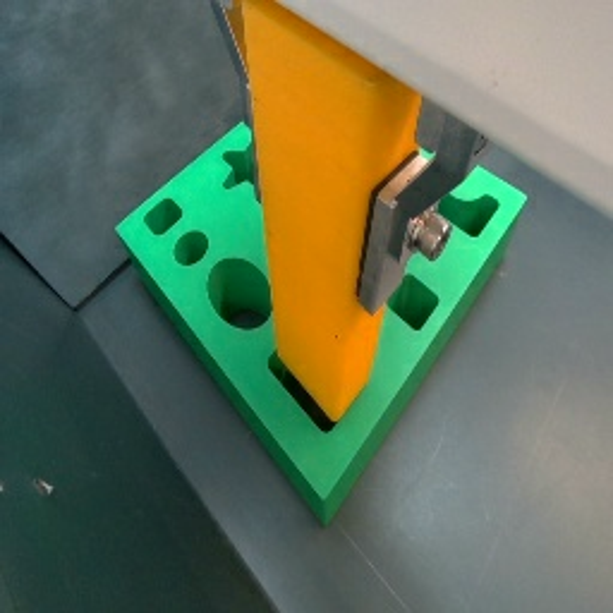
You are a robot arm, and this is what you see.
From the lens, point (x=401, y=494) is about 24.1 cm away.
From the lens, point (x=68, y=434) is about 18.9 cm away.
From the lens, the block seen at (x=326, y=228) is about 12.8 cm away.
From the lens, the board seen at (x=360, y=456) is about 21.8 cm away.
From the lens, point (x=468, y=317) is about 29.4 cm away.
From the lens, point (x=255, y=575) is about 22.6 cm away.
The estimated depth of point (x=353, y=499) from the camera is 24.2 cm.
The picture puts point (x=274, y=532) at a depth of 23.6 cm.
